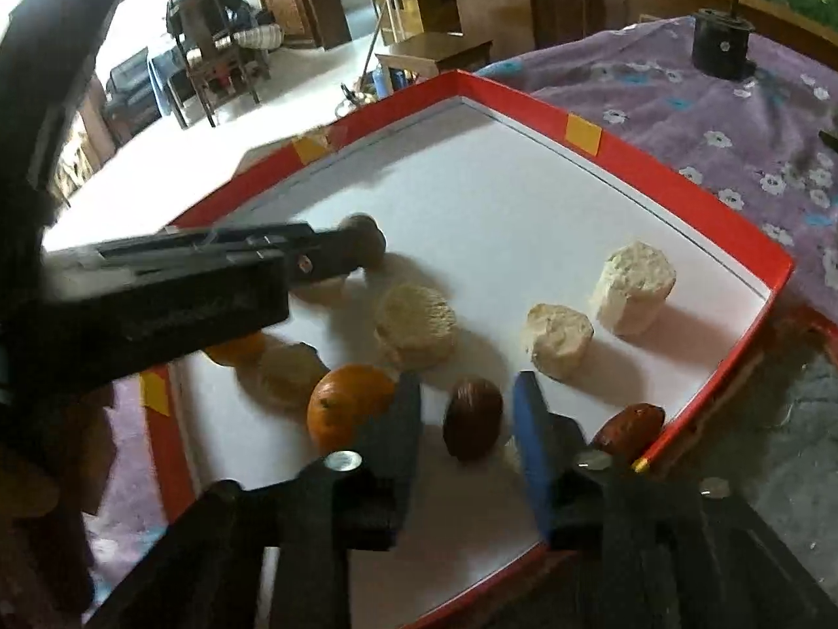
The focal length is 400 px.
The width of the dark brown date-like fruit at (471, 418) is 0.8 in.
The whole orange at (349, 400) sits 4.5 in from the camera.
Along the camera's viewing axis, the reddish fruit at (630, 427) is 4.7 in out.
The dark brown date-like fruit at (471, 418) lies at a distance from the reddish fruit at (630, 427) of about 2.1 in.
